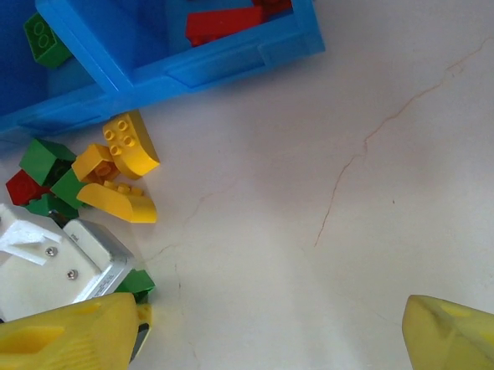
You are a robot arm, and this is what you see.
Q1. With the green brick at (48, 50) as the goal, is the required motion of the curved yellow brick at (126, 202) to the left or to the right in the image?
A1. left

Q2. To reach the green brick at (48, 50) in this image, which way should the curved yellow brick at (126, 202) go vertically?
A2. up

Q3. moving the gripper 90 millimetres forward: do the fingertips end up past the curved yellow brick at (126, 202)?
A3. no

